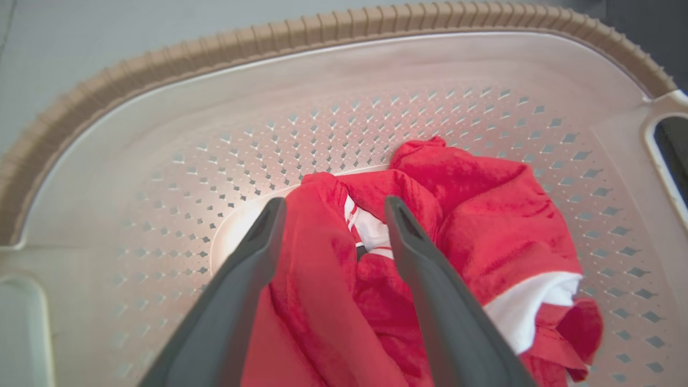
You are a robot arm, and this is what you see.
Question: Tell me how far into the scene the clothing at pixel (484, 226) sits, measured from the camera.
A) 4.2 inches
B) 3.0 inches
C) 5.9 inches
D) 8.4 inches
Answer: C) 5.9 inches

Question: distance the clothing at pixel (484, 226) and the spot at (230, 135)
A) 5.9 inches
B) 9.8 inches
Answer: A) 5.9 inches

Question: What's the depth of the spot at (200, 184) in this frame?
A) 23.1 inches
B) 3.2 inches
C) 11.9 inches
D) 6.2 inches
Answer: D) 6.2 inches

Question: The spot at (230, 135) — depth?
A) 5.4 inches
B) 11.2 inches
Answer: A) 5.4 inches

